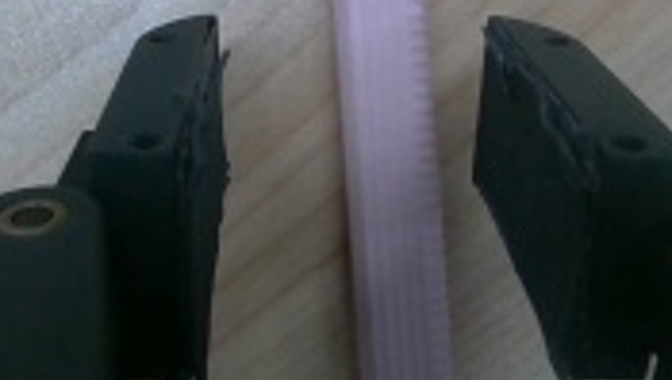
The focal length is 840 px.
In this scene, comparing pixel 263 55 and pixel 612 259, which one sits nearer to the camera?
pixel 612 259

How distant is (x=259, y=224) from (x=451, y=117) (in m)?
0.032

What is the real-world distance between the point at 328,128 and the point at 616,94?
4.7 cm

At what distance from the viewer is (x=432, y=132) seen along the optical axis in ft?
0.394

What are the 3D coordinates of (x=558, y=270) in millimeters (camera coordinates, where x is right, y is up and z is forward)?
(22, -8, 84)

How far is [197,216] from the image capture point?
0.085m

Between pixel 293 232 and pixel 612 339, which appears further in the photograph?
pixel 293 232

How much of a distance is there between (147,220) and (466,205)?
6.1cm

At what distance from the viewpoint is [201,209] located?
0.284 feet

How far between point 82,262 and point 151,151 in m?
0.012

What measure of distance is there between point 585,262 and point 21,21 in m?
0.083

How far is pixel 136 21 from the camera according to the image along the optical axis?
11.6 centimetres

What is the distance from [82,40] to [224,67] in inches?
0.81

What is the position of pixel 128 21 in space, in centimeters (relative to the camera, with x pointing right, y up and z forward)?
(-3.0, 2.4, 11.6)

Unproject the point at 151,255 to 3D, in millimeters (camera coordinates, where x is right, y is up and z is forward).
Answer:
(-17, -6, 76)

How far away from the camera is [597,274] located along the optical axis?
79mm

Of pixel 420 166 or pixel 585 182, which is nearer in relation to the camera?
pixel 585 182

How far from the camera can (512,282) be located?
126 millimetres

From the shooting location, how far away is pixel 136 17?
0.116 meters

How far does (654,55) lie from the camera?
0.123 meters

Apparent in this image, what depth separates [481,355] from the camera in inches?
5.00
